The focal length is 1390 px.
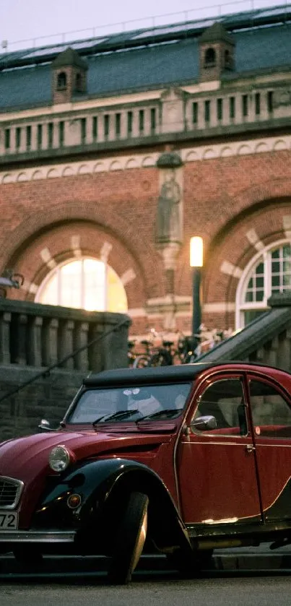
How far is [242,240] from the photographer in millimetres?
28344

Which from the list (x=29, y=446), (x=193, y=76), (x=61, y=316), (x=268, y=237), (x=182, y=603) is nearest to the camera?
(x=182, y=603)

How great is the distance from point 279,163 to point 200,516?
60.9ft

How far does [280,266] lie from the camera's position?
2858 centimetres

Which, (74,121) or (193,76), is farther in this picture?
(193,76)

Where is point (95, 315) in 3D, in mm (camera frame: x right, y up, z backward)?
(-665, -164, -18609)

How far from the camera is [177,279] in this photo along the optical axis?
2883cm

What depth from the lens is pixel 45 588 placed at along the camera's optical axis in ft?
31.0

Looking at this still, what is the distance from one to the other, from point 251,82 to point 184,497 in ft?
91.0

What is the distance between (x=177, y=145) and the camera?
2916 centimetres

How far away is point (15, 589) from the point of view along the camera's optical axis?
932 centimetres

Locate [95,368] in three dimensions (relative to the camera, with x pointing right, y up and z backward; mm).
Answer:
(-674, -888, -18844)

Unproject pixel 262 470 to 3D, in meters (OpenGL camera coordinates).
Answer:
(0.91, -1.30, -10.79)

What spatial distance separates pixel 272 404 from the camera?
1126 cm

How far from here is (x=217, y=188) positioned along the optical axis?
2870 centimetres

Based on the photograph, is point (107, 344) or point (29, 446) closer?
point (29, 446)

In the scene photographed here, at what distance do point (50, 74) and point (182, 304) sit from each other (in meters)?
17.3

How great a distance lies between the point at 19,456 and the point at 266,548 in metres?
3.58

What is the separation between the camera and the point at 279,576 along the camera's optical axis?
1075 cm

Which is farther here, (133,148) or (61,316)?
(133,148)

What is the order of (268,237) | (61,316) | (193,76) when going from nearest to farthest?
(61,316)
(268,237)
(193,76)

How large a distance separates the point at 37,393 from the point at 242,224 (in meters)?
11.4

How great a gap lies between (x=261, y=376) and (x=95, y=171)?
64.2 ft
